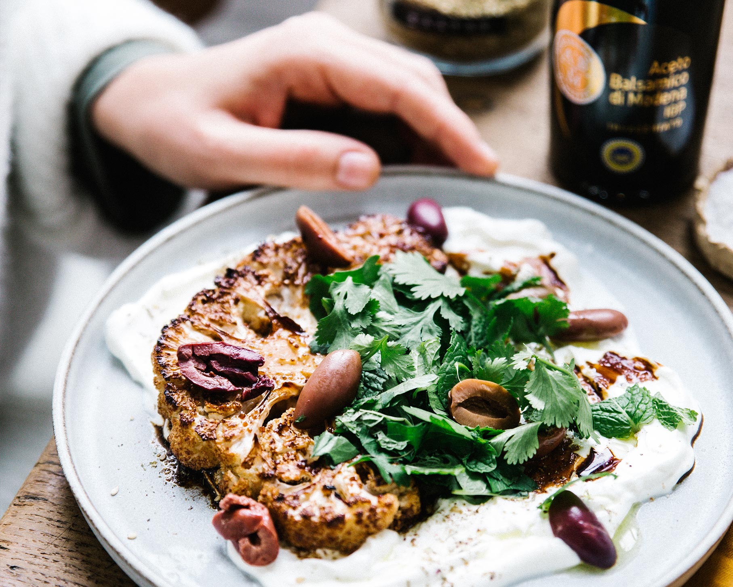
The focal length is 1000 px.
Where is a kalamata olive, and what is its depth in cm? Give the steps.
Location: (220, 366)
Edge pixels: (178, 359), (270, 380)
Apparent size = √((270 - 178)² + (380 - 359)²) = 94 px
Actual size ≈ 3.2 cm
Depth = focal length × actual size / apparent size = 1000 × 3.2 / 94 = 34.0 cm
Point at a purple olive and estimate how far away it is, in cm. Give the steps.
Location: (328, 390)
Edge pixels: (300, 428), (355, 350)
Apparent size = √((355 - 300)² + (428 - 350)²) = 95 px
Actual size ≈ 3.1 cm
Depth = focal length × actual size / apparent size = 1000 × 3.1 / 95 = 32.6 cm
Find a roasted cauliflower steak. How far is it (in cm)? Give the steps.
Location: (267, 417)
Edge pixels: (267, 241), (299, 552)
Apparent size = √((299 - 267)² + (552 - 241)²) = 313 px
Actual size ≈ 10.3 cm
Depth = focal length × actual size / apparent size = 1000 × 10.3 / 313 = 32.9 cm
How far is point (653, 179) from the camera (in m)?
0.440
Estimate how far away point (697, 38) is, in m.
0.393
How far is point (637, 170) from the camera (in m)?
0.435
